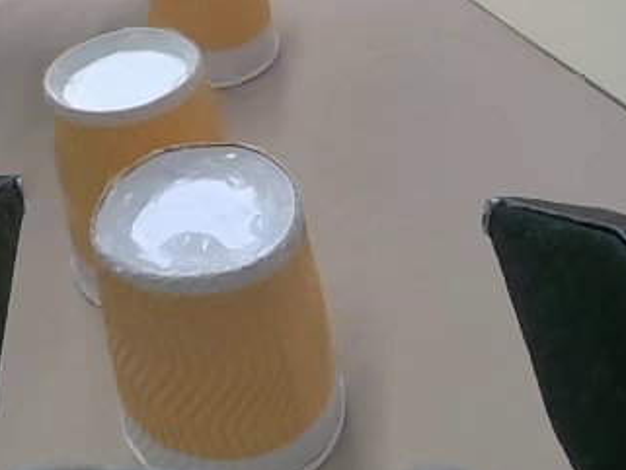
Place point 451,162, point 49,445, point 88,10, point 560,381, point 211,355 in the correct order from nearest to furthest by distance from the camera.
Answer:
point 560,381 < point 211,355 < point 49,445 < point 451,162 < point 88,10

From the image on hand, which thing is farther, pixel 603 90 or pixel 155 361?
pixel 603 90

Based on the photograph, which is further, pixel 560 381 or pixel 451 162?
pixel 451 162

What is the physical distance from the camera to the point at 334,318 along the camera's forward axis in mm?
272

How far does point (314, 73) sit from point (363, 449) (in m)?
0.21

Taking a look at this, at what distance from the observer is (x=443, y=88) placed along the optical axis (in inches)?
14.57

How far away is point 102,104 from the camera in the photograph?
23.0 centimetres

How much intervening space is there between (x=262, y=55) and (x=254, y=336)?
0.738 ft

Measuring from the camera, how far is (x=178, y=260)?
0.586 feet

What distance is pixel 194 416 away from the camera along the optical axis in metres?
0.20

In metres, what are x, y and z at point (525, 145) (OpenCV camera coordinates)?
(0.088, -0.038, 0.338)

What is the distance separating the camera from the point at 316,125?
13.82 inches

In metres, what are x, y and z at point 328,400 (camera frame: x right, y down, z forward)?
(0.004, 0.047, 0.228)

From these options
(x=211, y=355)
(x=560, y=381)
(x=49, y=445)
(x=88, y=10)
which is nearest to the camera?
(x=560, y=381)

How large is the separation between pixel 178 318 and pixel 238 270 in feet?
0.06

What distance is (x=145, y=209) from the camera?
192 millimetres

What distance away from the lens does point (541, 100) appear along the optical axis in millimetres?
361

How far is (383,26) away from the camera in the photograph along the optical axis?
0.42 m

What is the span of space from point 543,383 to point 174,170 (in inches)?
5.01

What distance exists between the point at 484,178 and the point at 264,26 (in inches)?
5.29

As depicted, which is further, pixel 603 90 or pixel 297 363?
pixel 603 90

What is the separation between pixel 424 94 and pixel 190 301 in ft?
0.72

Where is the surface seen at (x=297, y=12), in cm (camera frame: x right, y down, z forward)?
(-0.9, -12.5, 43.1)
